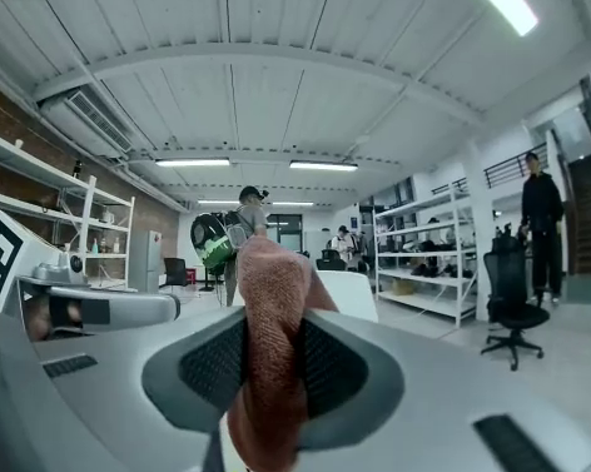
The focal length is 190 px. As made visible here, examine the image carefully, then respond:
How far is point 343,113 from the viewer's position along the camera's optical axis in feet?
7.227

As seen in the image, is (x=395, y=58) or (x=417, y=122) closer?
(x=395, y=58)

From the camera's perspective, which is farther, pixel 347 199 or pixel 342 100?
pixel 347 199

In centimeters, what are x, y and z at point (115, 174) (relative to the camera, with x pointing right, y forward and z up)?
(-349.3, 261.5, 113.1)

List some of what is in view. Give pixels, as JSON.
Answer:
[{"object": "shade", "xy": [356, 291]}, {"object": "cloth", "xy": [273, 337]}]

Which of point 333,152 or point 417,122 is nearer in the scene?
point 417,122

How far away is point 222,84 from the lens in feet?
5.226

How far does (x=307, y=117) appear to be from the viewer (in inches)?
89.50

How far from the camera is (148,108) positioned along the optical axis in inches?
66.27

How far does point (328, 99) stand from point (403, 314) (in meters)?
3.409

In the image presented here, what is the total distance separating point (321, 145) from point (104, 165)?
12.678ft

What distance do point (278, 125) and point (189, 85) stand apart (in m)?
1.315

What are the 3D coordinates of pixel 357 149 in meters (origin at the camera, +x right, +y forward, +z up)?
(1.152, 3.165, 1.541)

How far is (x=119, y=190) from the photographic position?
9.187 feet

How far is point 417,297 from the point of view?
3211 millimetres

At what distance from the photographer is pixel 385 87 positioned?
1.495 meters

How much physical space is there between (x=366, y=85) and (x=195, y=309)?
15.303 feet

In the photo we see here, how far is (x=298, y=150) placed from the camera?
10.444ft
